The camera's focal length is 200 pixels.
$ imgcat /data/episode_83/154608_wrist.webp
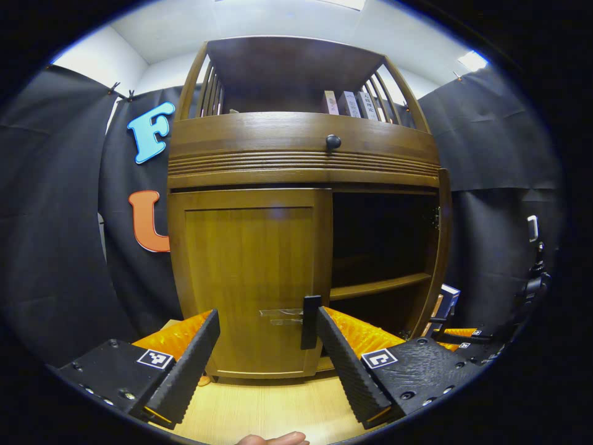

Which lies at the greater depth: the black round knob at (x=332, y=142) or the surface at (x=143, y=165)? surface at (x=143, y=165)
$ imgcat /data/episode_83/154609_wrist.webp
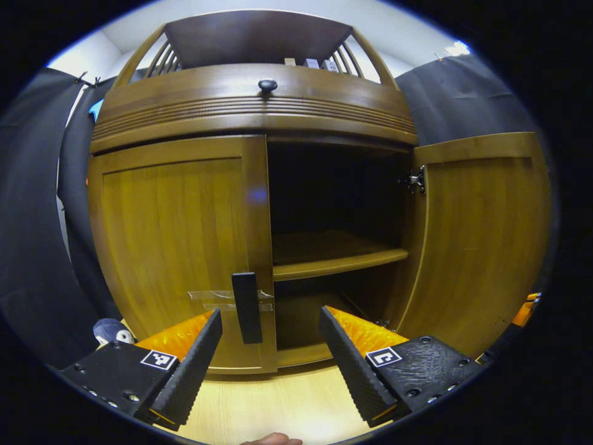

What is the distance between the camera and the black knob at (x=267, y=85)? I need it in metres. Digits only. 0.196
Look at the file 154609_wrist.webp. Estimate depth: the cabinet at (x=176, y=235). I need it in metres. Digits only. 0.212
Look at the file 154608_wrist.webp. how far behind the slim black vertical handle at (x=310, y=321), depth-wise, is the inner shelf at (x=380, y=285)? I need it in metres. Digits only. 0.066
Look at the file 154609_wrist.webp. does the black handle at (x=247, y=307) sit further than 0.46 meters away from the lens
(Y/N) N
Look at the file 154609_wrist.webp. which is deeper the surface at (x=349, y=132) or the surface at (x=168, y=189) surface at (x=349, y=132)
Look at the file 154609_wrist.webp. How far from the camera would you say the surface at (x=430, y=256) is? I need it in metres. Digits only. 0.285
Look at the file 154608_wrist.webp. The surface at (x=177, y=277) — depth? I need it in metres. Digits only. 0.263
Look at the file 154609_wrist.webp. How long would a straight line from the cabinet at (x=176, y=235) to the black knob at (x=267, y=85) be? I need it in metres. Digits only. 0.248
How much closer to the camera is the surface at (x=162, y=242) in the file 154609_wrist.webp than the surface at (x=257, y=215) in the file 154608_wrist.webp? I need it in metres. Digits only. 0.072
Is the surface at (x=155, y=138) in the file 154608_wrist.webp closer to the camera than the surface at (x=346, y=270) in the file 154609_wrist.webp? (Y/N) N
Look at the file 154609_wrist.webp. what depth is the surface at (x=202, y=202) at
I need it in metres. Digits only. 0.214
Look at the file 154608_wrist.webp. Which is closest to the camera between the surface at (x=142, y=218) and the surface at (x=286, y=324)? surface at (x=286, y=324)
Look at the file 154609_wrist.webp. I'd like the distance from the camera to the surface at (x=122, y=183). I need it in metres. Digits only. 0.170
